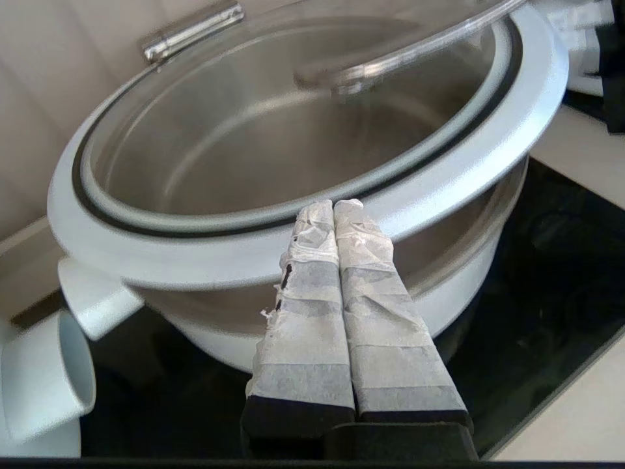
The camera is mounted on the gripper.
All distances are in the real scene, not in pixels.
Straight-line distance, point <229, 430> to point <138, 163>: 22.7 cm.
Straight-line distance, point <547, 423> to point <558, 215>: 18.5 cm.
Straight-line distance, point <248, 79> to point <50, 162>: 22.8 cm.
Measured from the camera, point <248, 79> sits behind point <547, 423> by 14.6 cm.
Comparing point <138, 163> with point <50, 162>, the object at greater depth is point <50, 162>.
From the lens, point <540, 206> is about 39.0 cm away.
